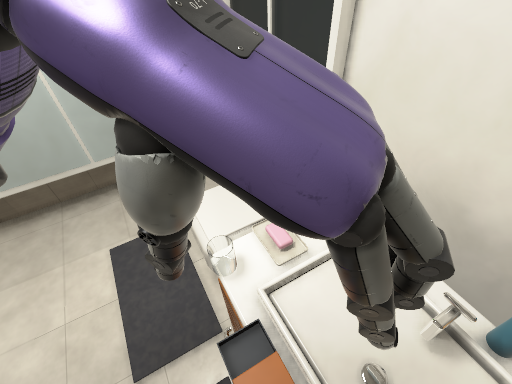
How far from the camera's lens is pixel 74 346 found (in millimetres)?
1464

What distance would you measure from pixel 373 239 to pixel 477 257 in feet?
3.46

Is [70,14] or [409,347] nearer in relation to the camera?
[70,14]

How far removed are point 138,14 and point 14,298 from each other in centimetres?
228.0

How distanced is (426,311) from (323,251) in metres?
0.30

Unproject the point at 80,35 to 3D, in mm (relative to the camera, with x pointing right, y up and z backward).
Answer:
(-64, 57, -98)

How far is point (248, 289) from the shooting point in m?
0.79

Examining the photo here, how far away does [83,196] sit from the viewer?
232.8 cm

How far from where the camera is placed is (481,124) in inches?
29.17

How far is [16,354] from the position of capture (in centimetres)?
145.0

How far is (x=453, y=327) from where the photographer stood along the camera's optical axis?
648 millimetres

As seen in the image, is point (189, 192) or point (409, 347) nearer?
point (189, 192)

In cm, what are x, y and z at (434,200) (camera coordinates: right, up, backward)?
(63.5, -3.0, -95.6)

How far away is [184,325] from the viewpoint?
1496mm

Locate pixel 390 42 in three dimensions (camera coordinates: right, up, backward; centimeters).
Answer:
(44.1, 49.0, -88.2)

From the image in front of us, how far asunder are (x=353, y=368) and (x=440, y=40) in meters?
0.89

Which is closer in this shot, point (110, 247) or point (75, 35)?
point (75, 35)

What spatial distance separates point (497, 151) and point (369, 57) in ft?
1.67

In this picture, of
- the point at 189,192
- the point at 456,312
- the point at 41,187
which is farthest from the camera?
the point at 41,187

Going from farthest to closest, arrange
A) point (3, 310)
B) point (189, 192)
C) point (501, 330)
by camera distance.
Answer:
point (3, 310), point (501, 330), point (189, 192)

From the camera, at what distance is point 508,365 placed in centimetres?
62.2

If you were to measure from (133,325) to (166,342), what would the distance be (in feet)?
0.75

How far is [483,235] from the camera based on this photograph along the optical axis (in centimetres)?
85.0
